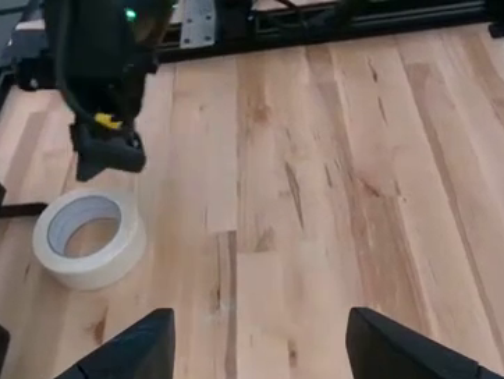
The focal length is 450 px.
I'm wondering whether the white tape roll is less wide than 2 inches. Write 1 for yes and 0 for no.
0

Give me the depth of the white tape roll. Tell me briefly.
17.8 inches, roughly.

